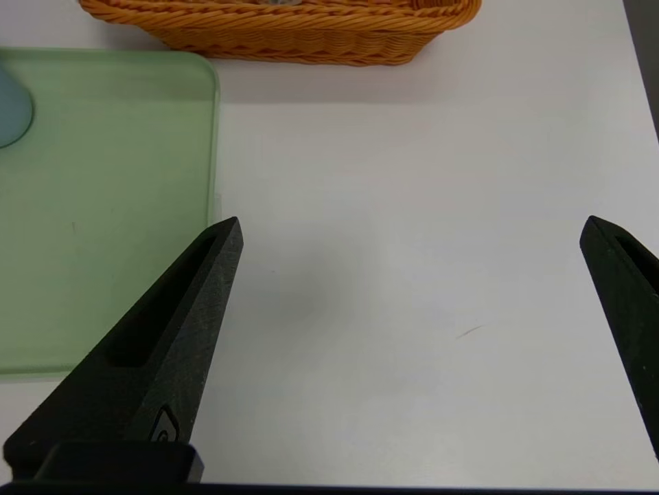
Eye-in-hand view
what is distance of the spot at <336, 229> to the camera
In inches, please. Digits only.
14.3
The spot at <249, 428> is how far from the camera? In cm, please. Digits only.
31.9
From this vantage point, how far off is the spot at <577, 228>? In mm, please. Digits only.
363
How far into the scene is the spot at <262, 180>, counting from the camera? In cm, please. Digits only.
37.8
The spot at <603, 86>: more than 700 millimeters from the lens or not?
No
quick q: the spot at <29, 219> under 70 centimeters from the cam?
Yes
